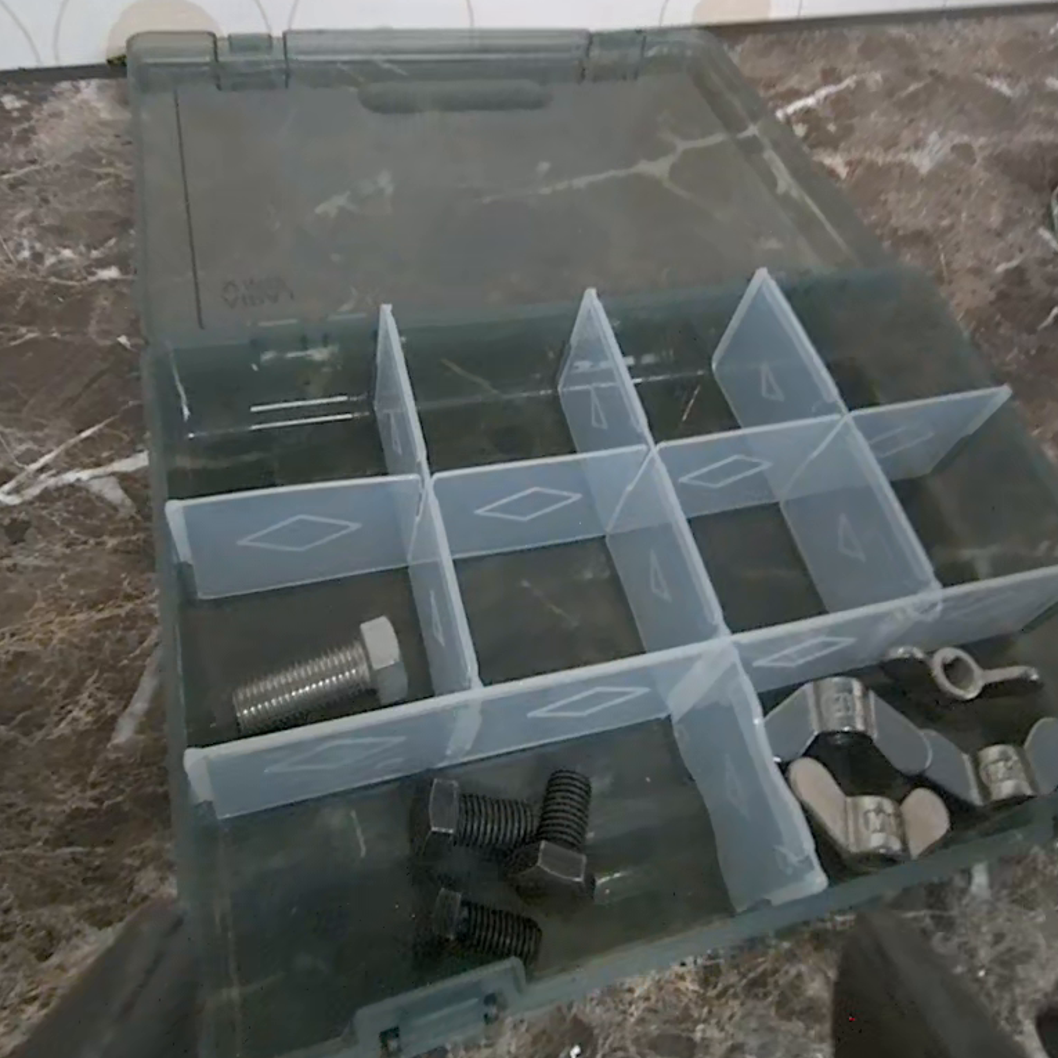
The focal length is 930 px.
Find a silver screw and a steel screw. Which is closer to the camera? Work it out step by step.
Silver screw: at (364, 667), depth ≈ 27.8 cm
Steel screw: at (465, 927), depth ≈ 24.8 cm
Depths: 24.8 < 27.8
Closer: steel screw
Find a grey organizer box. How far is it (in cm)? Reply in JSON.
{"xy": [650, 499], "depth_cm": 29.4}
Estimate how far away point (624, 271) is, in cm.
41.8
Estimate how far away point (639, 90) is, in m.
0.493
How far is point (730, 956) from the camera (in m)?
0.270
